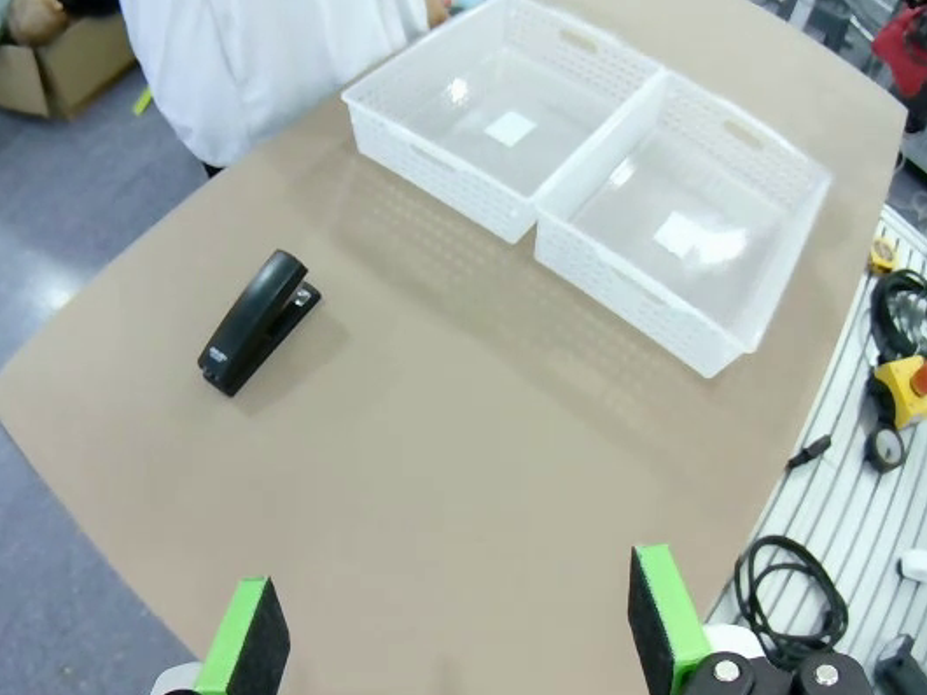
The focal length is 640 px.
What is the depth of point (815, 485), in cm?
60.9
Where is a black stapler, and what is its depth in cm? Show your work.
Pixel: (277, 296)
Endpoints: (207, 377), (304, 267)
Span in pixels = sqrt((304 - 207)^2 + (377 - 267)^2) = 147 px
Actual span ≈ 11.6 cm
Depth = focal length * actual span / span in pixels = 640 * 11.6 / 147 = 50.5 cm
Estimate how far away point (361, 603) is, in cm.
44.2
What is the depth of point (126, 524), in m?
0.464
